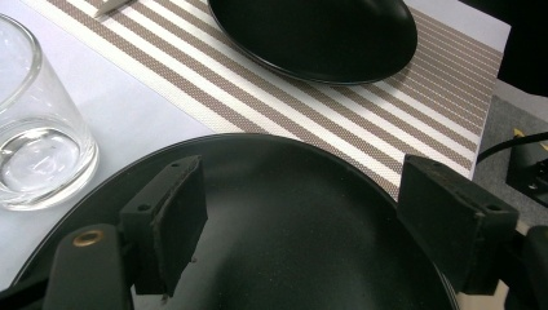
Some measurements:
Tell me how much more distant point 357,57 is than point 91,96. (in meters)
0.062 m
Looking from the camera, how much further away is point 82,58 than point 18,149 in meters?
0.053 m
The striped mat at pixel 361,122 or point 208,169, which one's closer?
point 208,169
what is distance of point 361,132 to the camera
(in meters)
0.240 m
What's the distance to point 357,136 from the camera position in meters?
0.238 m
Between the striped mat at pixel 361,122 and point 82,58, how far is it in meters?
0.239 m
